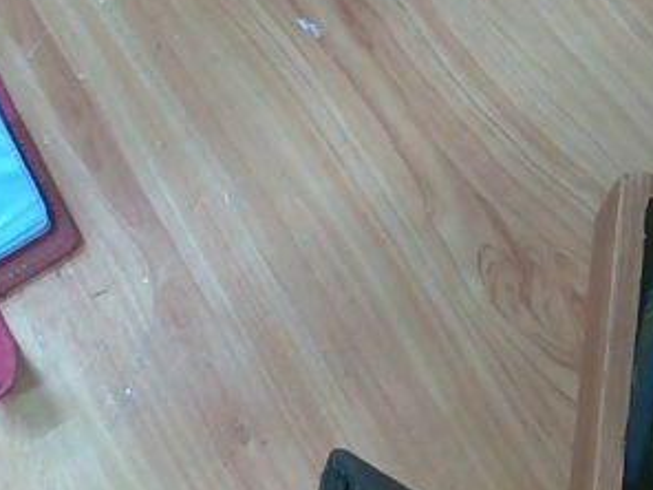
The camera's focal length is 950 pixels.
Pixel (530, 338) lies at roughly 32.0 cm from the camera.
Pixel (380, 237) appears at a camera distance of 33.2 cm.
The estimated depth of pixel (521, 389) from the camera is 31.7 cm.
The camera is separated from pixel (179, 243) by 33.8 cm.
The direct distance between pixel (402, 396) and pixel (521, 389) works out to 3.6 cm.
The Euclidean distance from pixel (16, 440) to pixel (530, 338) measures 17.7 cm.
